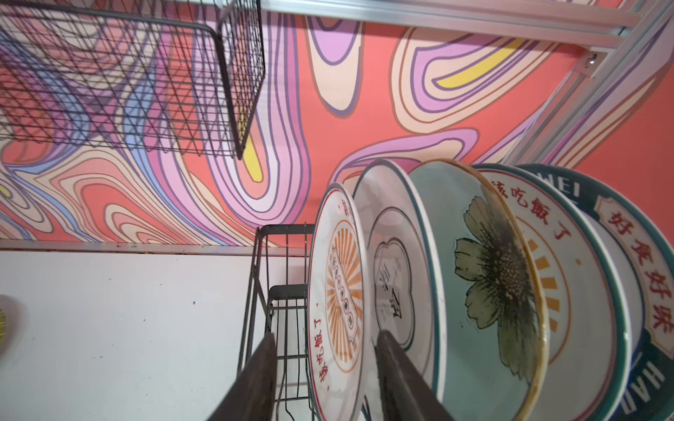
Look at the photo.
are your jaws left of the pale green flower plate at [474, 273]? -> yes
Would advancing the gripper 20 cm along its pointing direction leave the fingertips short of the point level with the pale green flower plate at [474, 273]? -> no
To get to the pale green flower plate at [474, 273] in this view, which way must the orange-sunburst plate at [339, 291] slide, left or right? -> right
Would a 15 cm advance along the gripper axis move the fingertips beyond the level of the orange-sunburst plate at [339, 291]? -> yes
